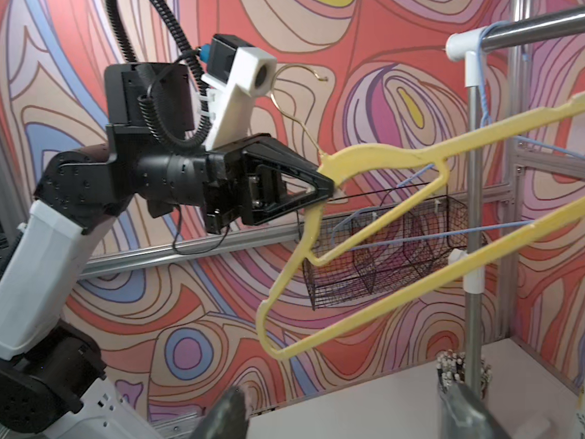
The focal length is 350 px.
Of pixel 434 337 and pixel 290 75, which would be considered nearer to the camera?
pixel 290 75

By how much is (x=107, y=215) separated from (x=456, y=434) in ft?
1.207

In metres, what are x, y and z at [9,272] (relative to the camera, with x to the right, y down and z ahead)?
(-0.281, 0.049, 0.402)

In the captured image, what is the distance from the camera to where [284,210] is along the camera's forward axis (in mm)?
322

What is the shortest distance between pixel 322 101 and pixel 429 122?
0.250 meters

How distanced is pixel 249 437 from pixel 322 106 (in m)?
0.654

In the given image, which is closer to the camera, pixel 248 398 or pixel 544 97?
pixel 544 97

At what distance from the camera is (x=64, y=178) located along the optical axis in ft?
1.172

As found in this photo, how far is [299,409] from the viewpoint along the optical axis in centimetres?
79.4

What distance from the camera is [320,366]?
2.854 ft

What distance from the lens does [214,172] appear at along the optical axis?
1.000 feet

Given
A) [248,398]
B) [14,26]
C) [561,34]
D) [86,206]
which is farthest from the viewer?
[248,398]

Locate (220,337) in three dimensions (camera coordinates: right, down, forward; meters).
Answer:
(-0.151, 0.242, 0.814)

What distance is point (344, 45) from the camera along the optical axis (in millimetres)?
682

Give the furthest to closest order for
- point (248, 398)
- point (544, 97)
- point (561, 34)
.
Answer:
point (248, 398), point (544, 97), point (561, 34)

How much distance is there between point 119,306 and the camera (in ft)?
2.512

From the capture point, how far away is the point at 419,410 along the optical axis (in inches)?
28.52

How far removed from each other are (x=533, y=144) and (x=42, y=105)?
983 mm

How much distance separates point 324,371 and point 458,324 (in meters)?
0.379

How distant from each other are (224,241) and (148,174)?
380mm

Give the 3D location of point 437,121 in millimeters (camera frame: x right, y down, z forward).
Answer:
(329, -208, 744)

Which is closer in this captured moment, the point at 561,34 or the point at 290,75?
the point at 561,34

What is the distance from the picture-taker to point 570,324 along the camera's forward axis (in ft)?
2.330
